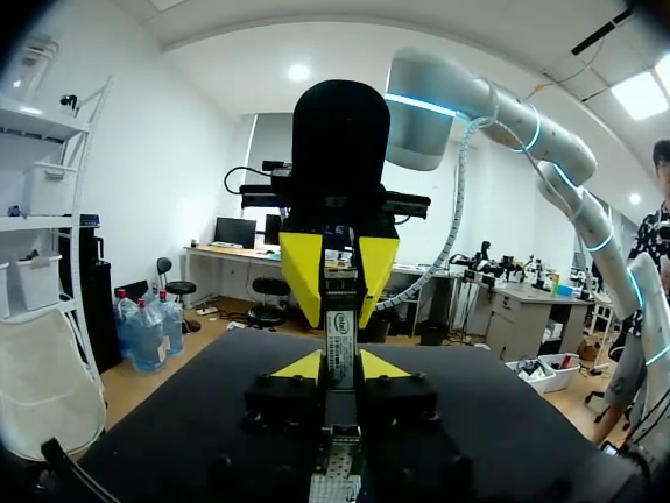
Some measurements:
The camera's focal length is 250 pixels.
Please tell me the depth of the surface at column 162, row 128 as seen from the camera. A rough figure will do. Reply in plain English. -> The surface at column 162, row 128 is at a depth of 1.72 metres.
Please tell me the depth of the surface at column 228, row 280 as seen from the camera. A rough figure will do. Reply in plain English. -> The surface at column 228, row 280 is at a depth of 3.09 metres.
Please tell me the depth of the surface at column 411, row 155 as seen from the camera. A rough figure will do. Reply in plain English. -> The surface at column 411, row 155 is at a depth of 0.28 metres.
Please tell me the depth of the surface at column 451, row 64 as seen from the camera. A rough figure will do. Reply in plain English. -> The surface at column 451, row 64 is at a depth of 0.21 metres.
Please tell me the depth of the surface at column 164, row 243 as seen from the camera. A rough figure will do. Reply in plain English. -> The surface at column 164, row 243 is at a depth of 2.09 metres.
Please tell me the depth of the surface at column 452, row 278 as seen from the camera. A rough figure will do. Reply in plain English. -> The surface at column 452, row 278 is at a depth of 2.38 metres.
